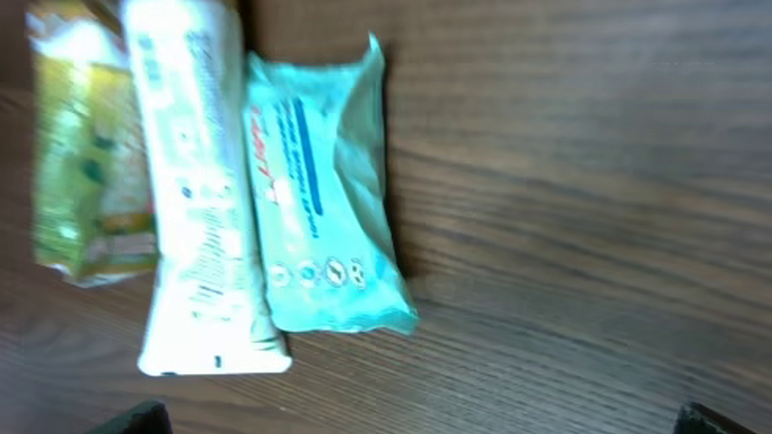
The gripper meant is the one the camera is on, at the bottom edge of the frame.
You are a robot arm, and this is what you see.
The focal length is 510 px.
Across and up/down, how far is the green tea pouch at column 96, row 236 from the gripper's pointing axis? left 0.166 m and down 0.032 m
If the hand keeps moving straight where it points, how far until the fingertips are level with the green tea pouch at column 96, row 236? 0.162 m
